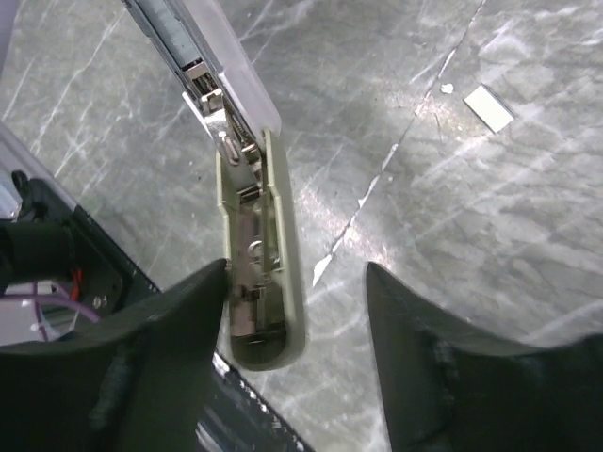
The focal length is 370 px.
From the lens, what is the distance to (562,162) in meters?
0.191

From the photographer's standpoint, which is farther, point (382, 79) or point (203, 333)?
point (382, 79)

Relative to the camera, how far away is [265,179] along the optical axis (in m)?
0.148

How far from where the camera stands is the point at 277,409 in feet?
0.922

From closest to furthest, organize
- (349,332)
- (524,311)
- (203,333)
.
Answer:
1. (203,333)
2. (524,311)
3. (349,332)

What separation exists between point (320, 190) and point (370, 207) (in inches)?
1.50

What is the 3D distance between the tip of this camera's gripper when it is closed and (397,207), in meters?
0.107

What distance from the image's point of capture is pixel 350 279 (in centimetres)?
24.9

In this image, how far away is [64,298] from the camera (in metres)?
0.380

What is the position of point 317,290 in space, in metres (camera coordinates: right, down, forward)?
(0.006, 0.047, 0.262)

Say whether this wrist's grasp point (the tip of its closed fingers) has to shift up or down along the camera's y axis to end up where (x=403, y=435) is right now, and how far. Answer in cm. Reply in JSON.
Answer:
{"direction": "down", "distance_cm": 3.1}

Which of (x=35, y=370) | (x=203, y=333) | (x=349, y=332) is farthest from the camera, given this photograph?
(x=349, y=332)

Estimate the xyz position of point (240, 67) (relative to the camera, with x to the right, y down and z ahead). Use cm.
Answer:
(-2.7, -6.3, 14.9)

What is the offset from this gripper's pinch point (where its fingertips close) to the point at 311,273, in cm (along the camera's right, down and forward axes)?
(0.8, 1.7, 11.4)

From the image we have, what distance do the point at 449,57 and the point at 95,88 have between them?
345 millimetres

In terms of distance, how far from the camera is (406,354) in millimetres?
83

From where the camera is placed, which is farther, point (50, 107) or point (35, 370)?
point (50, 107)

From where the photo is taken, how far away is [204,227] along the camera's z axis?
1.020 feet

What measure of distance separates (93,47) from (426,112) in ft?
1.148

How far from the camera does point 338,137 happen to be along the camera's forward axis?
25.0 cm

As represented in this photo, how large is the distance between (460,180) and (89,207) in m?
0.363

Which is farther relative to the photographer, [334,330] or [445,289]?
[334,330]

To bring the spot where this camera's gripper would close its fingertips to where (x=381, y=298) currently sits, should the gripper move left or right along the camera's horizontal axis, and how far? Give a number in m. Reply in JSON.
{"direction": "right", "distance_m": 0.027}

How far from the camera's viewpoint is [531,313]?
0.199 metres

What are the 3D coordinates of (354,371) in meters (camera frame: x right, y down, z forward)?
(0.031, 0.100, 0.250)

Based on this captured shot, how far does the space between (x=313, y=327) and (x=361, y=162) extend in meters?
0.120

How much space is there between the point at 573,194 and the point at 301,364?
0.661 feet
